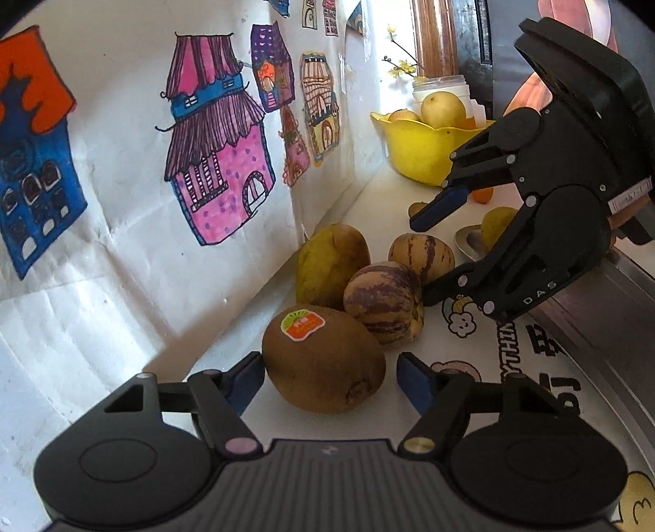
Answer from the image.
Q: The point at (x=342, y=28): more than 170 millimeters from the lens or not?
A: Yes.
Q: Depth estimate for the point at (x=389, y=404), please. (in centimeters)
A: 15.1 centimeters.
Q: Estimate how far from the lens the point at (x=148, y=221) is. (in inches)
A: 4.2 inches.
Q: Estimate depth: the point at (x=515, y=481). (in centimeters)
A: 4.1 centimeters.
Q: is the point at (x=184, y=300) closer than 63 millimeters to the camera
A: No.
